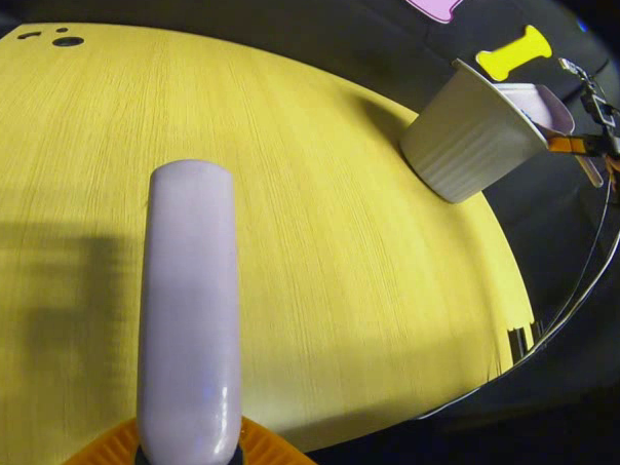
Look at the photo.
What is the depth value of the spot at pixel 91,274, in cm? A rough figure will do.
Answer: 19cm
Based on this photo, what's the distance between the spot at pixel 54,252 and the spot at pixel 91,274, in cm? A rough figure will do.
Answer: 3cm
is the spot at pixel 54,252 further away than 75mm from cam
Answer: yes
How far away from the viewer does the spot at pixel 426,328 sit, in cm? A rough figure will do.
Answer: 35cm
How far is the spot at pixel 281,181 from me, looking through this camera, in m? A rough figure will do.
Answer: 0.35m
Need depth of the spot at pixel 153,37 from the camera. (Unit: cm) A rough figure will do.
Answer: 43cm
